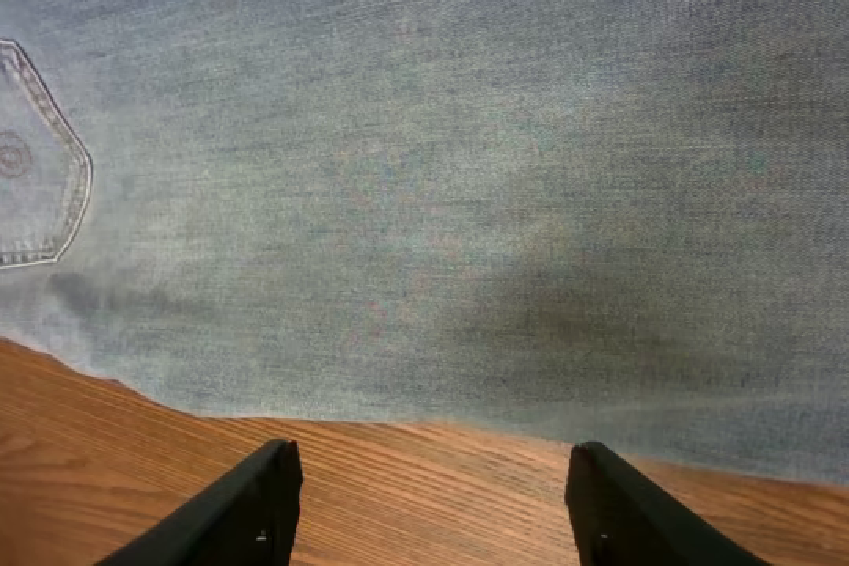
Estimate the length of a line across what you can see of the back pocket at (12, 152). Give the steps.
Real size ≈ 12.1 cm
Edges: (12, 43), (12, 266)
Apparent size = 266 - 43 = 223 px
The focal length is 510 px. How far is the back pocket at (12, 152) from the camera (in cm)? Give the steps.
Depth = focal length * real size / apparent size = 510 * 12.1 / 223 = 27.7 cm
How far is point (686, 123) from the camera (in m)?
0.166
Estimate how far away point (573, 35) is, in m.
0.171
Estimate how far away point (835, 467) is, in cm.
17.5
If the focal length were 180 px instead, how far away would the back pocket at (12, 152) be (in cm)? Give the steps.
Depth = focal length * real size / apparent size = 180 * 12.1 / 223 = 9.8 cm
